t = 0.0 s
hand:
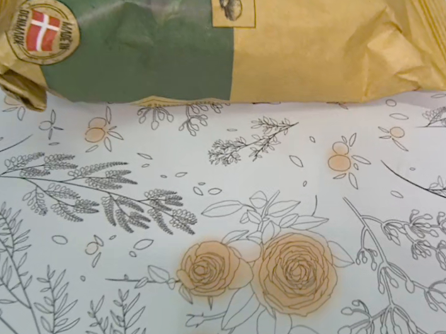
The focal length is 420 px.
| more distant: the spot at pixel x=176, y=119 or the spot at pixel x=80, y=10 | spot at pixel x=176, y=119 |
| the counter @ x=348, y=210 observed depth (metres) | 0.211 |
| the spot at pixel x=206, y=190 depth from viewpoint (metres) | 0.227 |
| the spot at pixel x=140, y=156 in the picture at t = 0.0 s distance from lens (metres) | 0.245 |
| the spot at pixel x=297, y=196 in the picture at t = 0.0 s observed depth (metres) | 0.219 |
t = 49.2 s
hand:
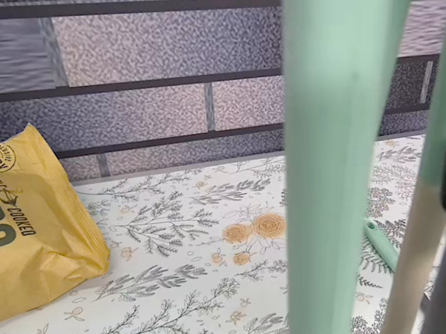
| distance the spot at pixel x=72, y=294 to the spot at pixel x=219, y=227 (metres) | 0.161 |
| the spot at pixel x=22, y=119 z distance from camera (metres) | 0.579 |
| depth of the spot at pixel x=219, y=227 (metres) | 0.515 |
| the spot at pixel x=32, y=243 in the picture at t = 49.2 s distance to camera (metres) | 0.438 |
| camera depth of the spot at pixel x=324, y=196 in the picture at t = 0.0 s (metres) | 0.217 |
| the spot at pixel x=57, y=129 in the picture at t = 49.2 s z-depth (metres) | 0.593 |
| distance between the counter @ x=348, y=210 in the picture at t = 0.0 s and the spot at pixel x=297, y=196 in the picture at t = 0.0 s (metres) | 0.027 |
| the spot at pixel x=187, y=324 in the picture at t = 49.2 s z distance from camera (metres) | 0.419 |
